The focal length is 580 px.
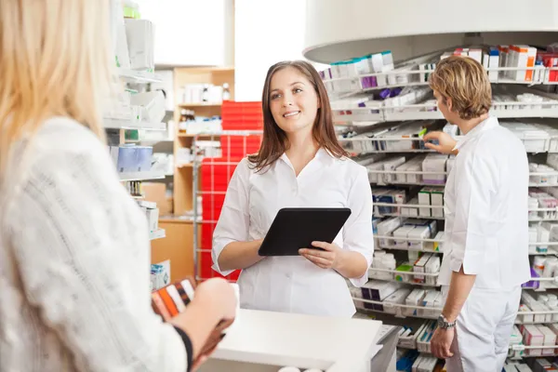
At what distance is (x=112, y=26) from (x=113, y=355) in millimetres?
1900

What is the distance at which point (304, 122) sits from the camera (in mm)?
2186

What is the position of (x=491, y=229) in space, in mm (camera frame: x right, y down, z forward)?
(805, 164, 2201)

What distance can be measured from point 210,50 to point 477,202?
238 inches

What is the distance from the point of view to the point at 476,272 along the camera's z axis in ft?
7.09

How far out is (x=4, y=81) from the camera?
80cm

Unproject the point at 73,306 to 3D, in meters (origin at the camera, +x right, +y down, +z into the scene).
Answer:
(-0.26, 0.15, 0.73)

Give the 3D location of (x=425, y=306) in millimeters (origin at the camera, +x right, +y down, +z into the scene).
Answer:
(689, 566, 2732)

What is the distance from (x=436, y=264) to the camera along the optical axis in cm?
274

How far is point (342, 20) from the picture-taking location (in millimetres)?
2906

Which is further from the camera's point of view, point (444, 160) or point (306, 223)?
point (444, 160)

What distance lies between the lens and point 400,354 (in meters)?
2.89

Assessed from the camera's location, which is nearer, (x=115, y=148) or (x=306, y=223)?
(x=306, y=223)

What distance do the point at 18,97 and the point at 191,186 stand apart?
7.47 meters

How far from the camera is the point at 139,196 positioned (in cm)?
304

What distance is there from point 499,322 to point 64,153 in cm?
208

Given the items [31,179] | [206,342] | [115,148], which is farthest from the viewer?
[115,148]

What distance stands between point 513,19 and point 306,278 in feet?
5.03

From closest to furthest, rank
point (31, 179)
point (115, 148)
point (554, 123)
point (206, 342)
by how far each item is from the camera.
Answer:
point (31, 179) → point (206, 342) → point (115, 148) → point (554, 123)

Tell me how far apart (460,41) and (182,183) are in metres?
5.40

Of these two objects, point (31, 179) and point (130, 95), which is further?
point (130, 95)

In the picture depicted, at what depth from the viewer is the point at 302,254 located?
6.37 ft

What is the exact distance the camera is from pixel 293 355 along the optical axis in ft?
4.62
